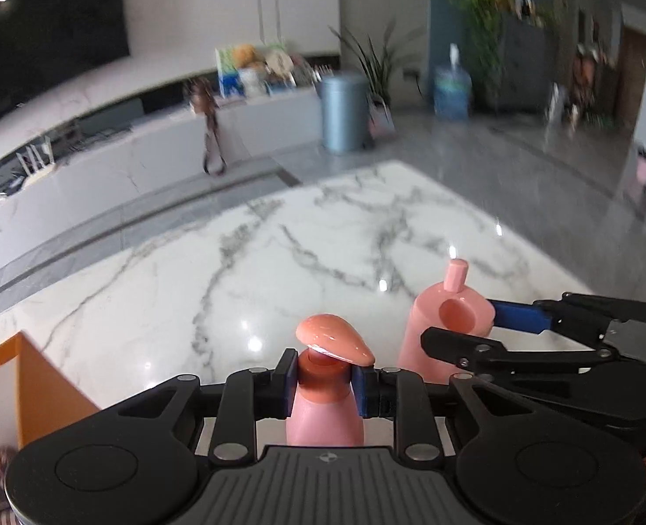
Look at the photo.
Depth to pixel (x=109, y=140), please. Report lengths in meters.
Approx. 1.245 meters.

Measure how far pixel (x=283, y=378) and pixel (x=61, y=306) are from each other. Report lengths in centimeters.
Approx. 38.2 centimeters.

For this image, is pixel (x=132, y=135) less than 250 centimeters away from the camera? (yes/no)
Yes.

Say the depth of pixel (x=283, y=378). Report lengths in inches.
Approx. 4.1 inches.

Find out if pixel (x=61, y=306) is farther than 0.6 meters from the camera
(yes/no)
No.

